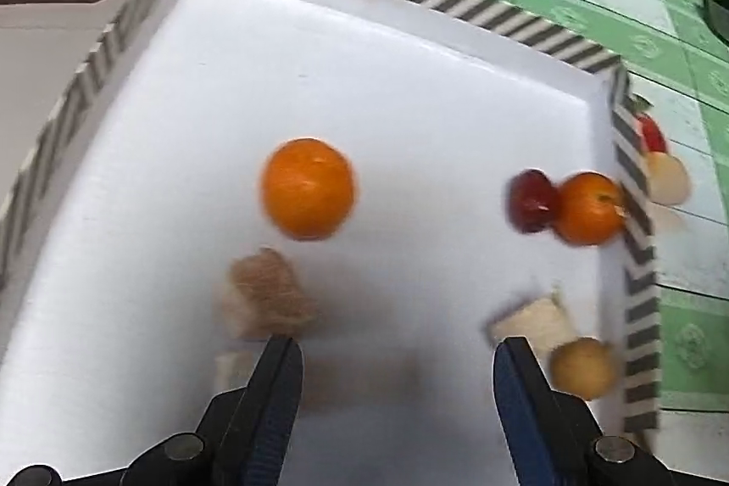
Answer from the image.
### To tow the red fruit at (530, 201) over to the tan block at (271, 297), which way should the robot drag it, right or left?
Left

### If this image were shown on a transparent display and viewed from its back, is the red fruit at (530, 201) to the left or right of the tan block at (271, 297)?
Left

